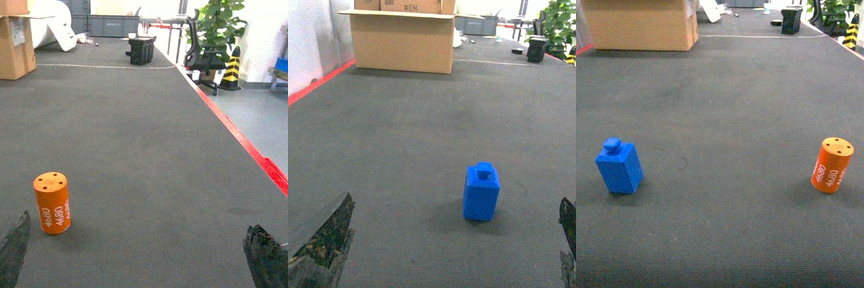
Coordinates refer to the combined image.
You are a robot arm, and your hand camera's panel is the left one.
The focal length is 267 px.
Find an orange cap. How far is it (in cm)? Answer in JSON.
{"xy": [52, 204], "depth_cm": 35.4}
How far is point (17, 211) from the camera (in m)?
0.426
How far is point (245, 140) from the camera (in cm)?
67.5
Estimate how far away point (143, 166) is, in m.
0.559
